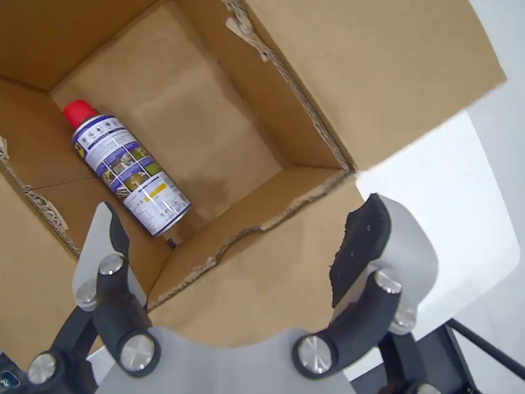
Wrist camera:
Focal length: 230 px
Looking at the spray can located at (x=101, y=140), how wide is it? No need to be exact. 6 cm
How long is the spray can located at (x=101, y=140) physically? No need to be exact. 20 cm
